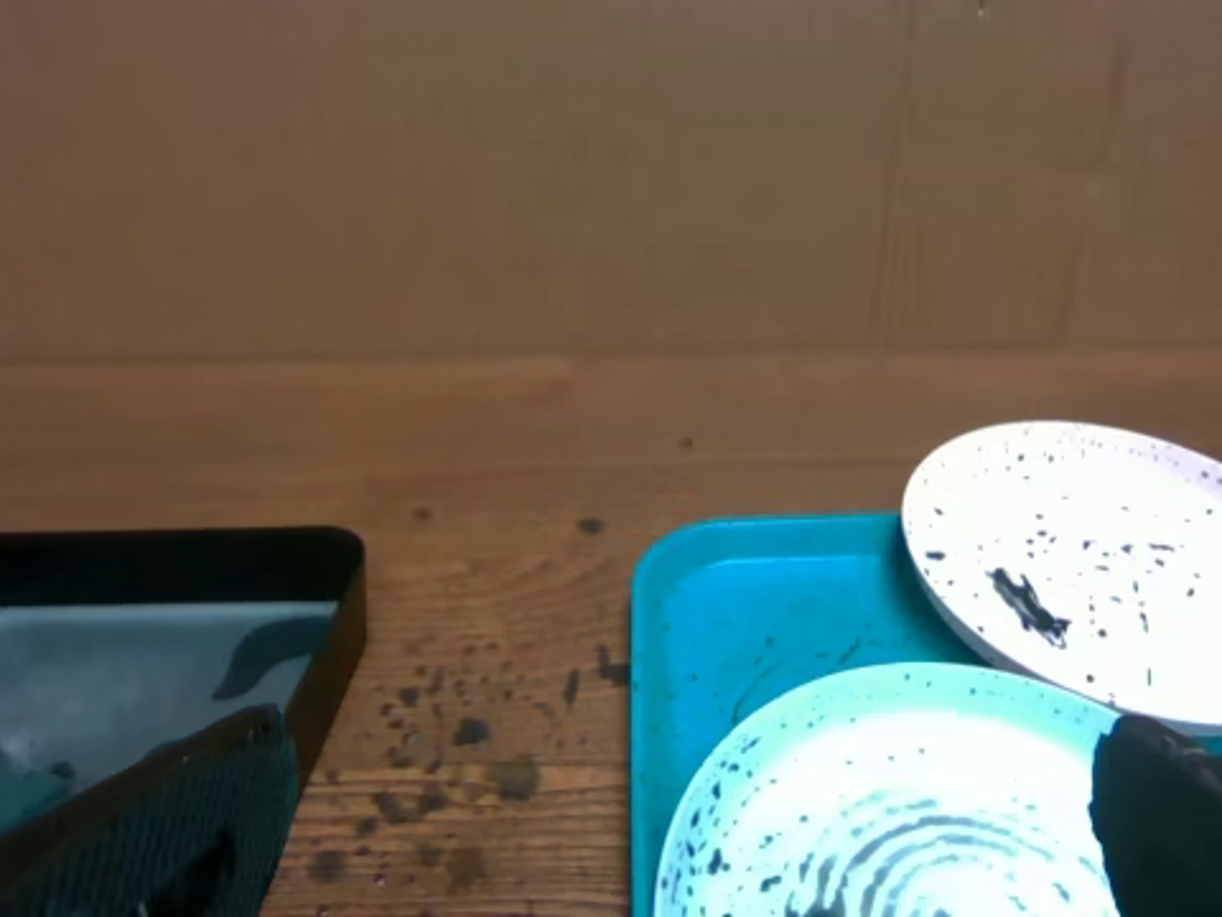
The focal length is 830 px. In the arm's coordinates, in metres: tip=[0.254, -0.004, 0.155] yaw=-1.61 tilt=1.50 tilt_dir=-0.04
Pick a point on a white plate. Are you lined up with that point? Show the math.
White plate: pixel (1210, 597)
Going straight down, the gripper lands: below the picture
Offset right in the picture ≈ 0.224 m
Offset up in the picture ≈ 0.212 m
Picture right, in the arm's axes = (cos(yaw), sin(yaw)) = (cos(-1.61), sin(-1.61)) = (-0.039, -0.999)
Picture up, in the arm's axes = (-sin(yaw), cos(yaw)) = (0.999, -0.039)
Move = offset right · picture right + offset up · picture up = 0.224 · (-0.039, -0.999) + 0.212 · (0.999, -0.039) = (0.203, -0.232) m
New position = tip + move = (0.254, -0.004) + (0.203, -0.232) = (0.457, -0.236) m
Distance to move = √(0.203² + (-0.232)²) = 0.308 m
Lined up (within 0.02 m)? 0.308 ≥ 0.02, so no
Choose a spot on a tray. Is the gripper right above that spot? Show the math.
Tray: pixel (780, 599)
Going straight down, the gripper lands: below the picture
Offset right in the picture ≈ 0.039 m
Offset up in the picture ≈ 0.222 m
Picture right, in the arm's axes = (cos(yaw), sin(yaw)) = (cos(-1.61), sin(-1.61)) = (-0.039, -0.999)
Picture up, in the arm's axes = (-sin(yaw), cos(yaw)) = (0.999, -0.039)
Move = offset right · picture right + offset up · picture up = 0.039 · (-0.039, -0.999) + 0.222 · (0.999, -0.039) = (0.220, -0.048) m
New position = tip + move = (0.254, -0.004) + (0.220, -0.048) = (0.474, -0.052) m
Distance to move = √(0.220² + (-0.048)²) = 0.225 m
Lined up (within 0.02 m)? 0.225 ≥ 0.02, so no
